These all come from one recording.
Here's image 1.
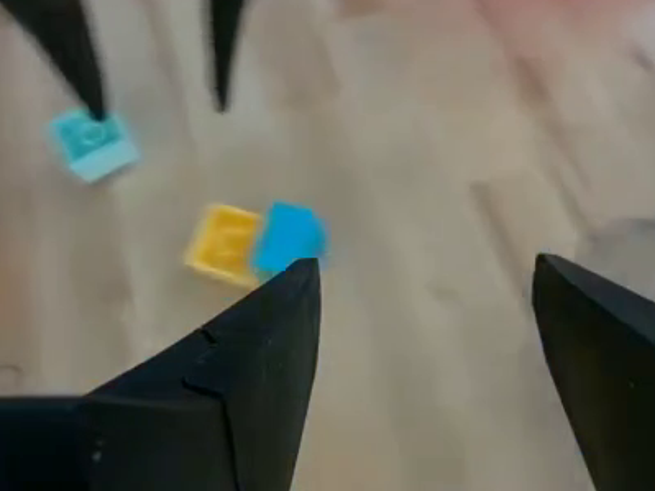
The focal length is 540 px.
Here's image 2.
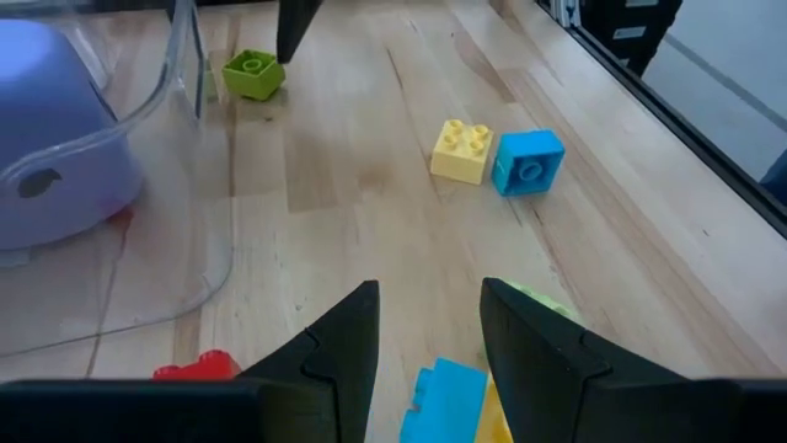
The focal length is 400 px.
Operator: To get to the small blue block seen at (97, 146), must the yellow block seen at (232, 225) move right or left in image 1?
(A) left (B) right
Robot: (A)
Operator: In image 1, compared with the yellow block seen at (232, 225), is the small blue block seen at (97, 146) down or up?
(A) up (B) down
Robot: (A)
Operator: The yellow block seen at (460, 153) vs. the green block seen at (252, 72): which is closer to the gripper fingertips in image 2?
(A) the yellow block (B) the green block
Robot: (A)
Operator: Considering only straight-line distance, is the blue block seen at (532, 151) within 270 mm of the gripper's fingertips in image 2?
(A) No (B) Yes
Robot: (B)
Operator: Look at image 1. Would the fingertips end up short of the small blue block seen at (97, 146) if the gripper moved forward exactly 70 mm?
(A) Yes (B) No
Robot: (A)
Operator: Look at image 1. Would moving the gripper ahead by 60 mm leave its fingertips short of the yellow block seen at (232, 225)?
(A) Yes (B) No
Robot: (A)
